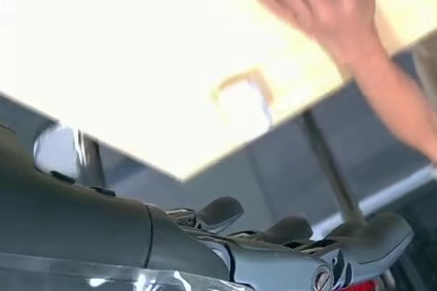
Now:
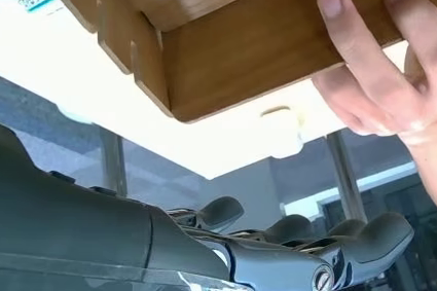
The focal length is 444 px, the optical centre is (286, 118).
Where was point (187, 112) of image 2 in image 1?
moved
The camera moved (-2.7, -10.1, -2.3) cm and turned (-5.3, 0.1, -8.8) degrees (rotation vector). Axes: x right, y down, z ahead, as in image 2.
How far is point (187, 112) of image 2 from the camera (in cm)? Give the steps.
In image 1: it moved, so can't triangulate
Estimated depth ≈ 26.3 cm
